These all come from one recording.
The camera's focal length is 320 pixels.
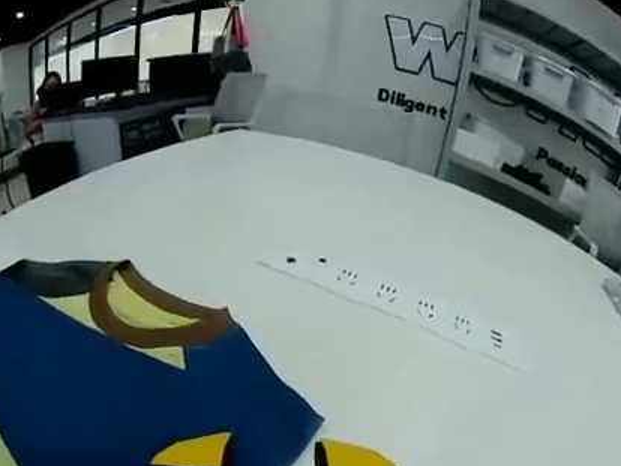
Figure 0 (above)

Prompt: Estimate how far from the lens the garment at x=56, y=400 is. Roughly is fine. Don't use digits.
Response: Thirteen centimetres.

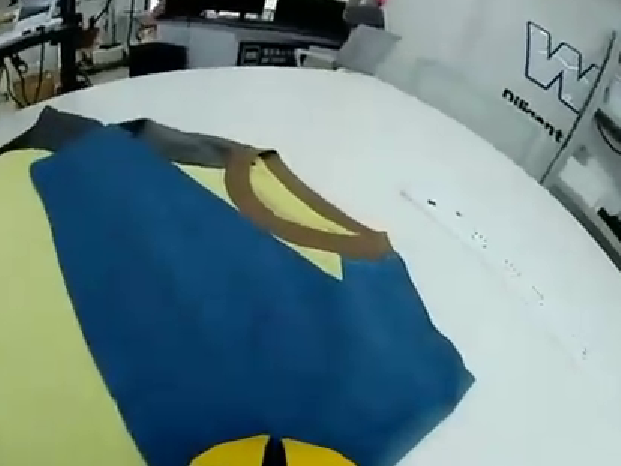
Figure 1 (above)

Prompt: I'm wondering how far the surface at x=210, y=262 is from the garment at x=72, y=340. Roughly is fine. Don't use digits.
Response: Eight centimetres.

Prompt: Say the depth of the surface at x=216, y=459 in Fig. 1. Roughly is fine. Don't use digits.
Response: Seven centimetres.

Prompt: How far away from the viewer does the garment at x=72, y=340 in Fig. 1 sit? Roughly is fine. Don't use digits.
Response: Eleven centimetres.

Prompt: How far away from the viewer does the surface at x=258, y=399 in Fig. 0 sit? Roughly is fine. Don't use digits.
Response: Seventeen centimetres.

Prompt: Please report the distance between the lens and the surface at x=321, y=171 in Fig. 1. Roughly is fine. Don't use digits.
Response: Twenty-eight centimetres.

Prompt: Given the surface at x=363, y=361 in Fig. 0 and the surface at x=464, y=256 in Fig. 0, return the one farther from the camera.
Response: The surface at x=464, y=256 in Fig. 0.

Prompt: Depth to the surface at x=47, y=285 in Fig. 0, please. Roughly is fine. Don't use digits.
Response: Twenty-two centimetres.

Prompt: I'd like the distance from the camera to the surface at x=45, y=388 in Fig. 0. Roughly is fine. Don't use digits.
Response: Fourteen centimetres.

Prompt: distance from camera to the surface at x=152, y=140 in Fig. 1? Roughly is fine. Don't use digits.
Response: Twenty-five centimetres.

